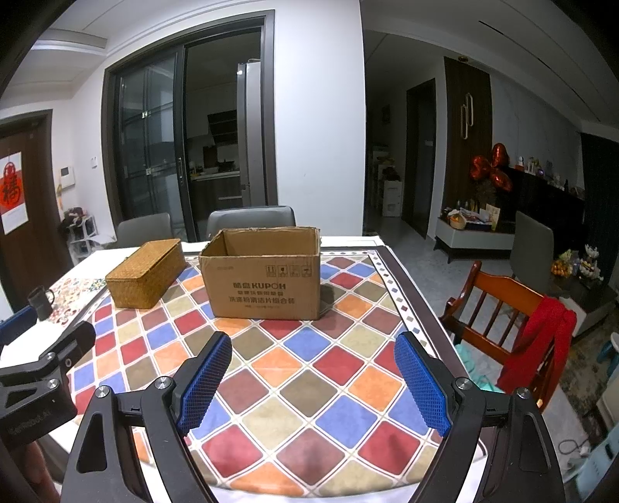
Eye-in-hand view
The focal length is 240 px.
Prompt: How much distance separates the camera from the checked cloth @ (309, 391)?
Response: about 0.332 m

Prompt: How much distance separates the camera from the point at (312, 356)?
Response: about 0.397 m

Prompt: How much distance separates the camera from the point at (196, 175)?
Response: about 3.314 m

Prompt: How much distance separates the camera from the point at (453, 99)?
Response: about 1.728 m

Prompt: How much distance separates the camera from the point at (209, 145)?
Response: about 3.341 m

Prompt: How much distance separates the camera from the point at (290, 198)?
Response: about 1.570 m

